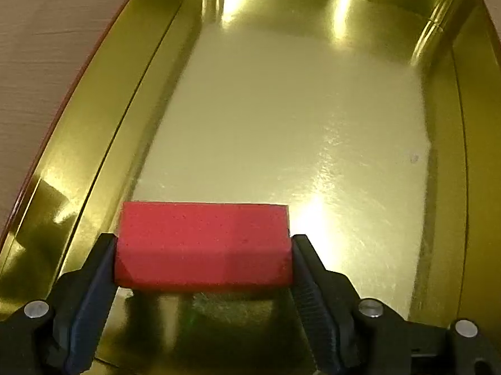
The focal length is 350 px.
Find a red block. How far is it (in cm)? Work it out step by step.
Pixel: (172, 246)
Endpoints: (203, 291), (204, 203)
Apparent span = √((204 − 203)² + (291 − 203)²) = 88 px
Physical span ≈ 2.9 cm
Distance = focal length × physical span / apparent span = 350 × 2.9 / 88 = 11.5 cm
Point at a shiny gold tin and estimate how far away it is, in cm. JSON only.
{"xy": [329, 73], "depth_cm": 16.6}
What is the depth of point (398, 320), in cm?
6.7
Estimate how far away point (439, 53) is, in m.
0.17
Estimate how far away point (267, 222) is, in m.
0.12
